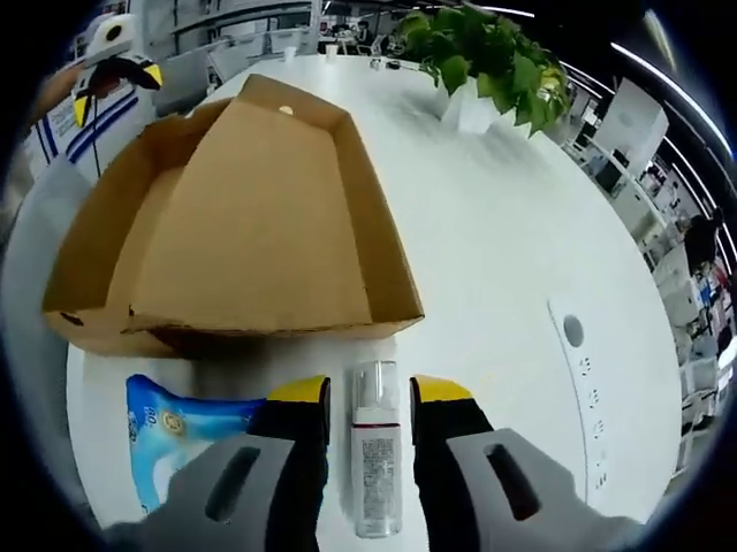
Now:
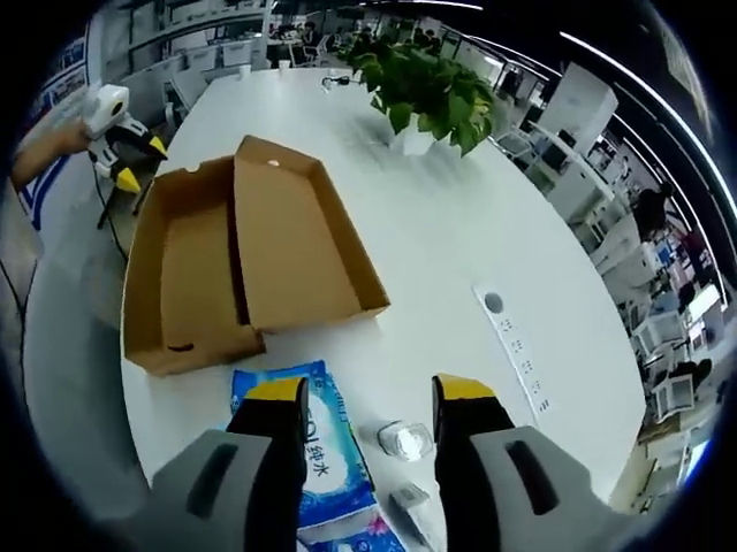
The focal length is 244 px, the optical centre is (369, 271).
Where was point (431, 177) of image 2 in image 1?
[492, 158]
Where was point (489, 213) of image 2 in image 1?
[562, 211]
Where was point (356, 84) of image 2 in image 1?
[407, 70]
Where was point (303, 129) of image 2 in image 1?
[340, 97]
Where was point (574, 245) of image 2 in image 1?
[641, 262]
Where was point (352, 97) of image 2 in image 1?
[402, 77]
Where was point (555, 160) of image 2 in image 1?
[609, 181]
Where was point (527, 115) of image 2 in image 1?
[582, 132]
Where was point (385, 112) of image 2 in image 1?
[436, 79]
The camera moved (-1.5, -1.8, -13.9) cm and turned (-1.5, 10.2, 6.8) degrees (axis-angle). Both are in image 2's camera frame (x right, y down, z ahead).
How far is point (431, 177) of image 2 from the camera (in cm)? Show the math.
In image 1: (492, 158)
Lens distortion: too large to triangulate
Depth by eye ≈ 54.5 cm
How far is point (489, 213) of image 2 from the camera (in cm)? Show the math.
In image 1: (562, 211)
Lens distortion: too large to triangulate
Depth by eye ≈ 52.3 cm
